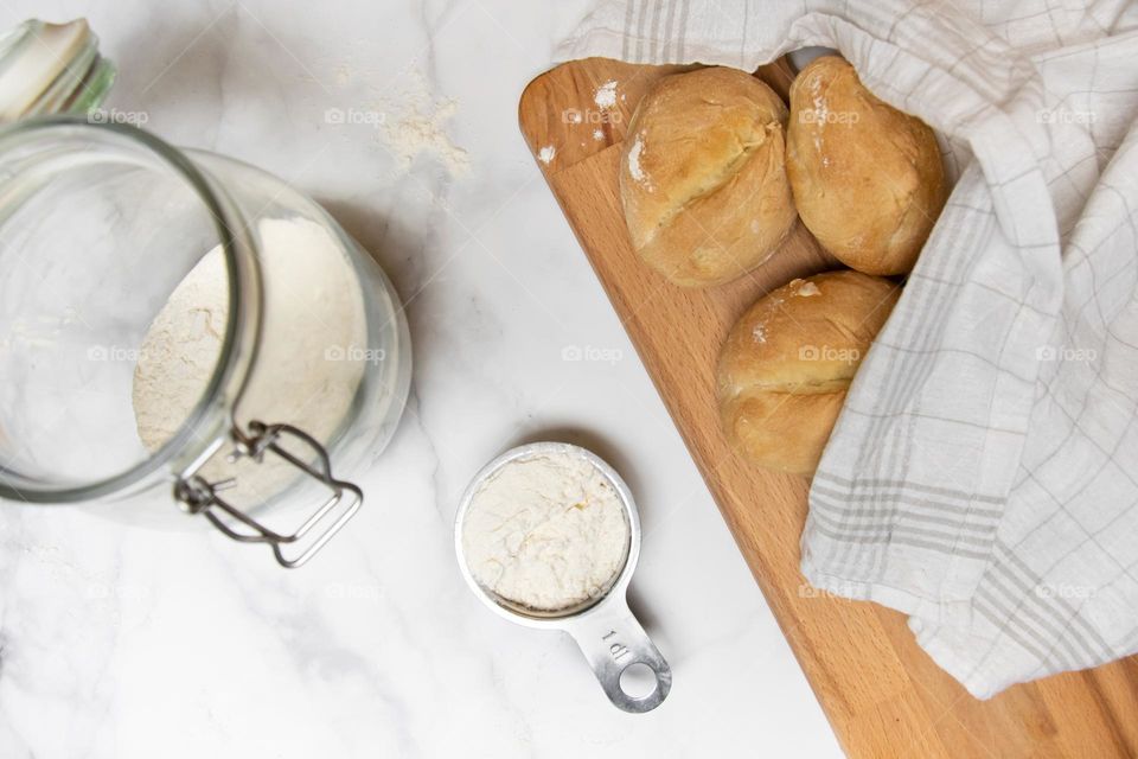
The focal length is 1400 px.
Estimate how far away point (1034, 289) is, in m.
0.456
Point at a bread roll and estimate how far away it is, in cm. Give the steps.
Location: (860, 170)
Endpoints: (812, 63), (907, 269)
Apparent size = sqrt((907 - 812)^2 + (269 - 63)^2) = 227 px
True size: about 7.5 cm
Depth = focal length * true size / apparent size = 1400 * 7.5 / 227 = 46.3 cm
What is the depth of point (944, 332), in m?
0.464
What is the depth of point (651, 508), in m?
0.529
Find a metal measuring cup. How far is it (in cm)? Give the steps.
Location: (594, 613)
Endpoints: (502, 454), (651, 708)
Apparent size = sqrt((651 - 502)^2 + (708 - 454)^2) = 294 px
True size: about 10.6 cm
Depth = focal length * true size / apparent size = 1400 * 10.6 / 294 = 50.5 cm
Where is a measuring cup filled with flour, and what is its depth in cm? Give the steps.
Location: (563, 561)
Endpoints: (499, 457), (653, 708)
Apparent size = sqrt((653 - 499)^2 + (708 - 457)^2) = 294 px
True size: about 10.7 cm
Depth = focal length * true size / apparent size = 1400 * 10.7 / 294 = 51.0 cm
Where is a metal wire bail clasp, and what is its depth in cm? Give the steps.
Location: (260, 533)
Endpoints: (174, 485), (362, 502)
Apparent size = sqrt((362 - 174)^2 + (502 - 485)^2) = 189 px
True size: about 5.2 cm
Depth = focal length * true size / apparent size = 1400 * 5.2 / 189 = 38.5 cm
